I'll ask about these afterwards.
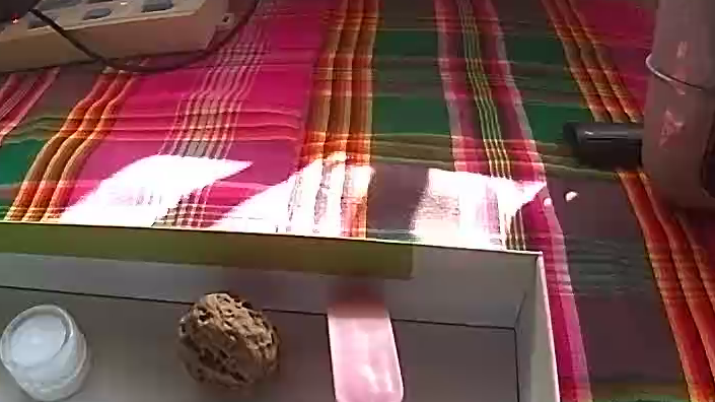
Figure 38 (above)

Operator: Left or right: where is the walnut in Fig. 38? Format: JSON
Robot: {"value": "left"}
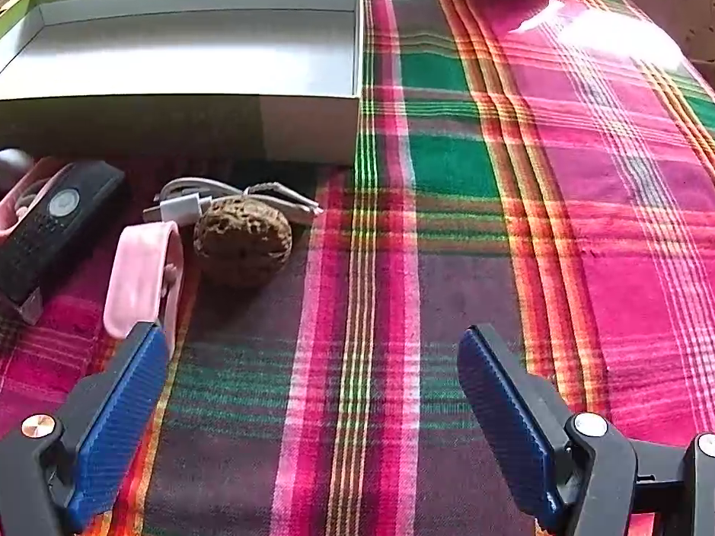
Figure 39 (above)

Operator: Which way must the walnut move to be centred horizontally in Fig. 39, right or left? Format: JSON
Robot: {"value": "right"}
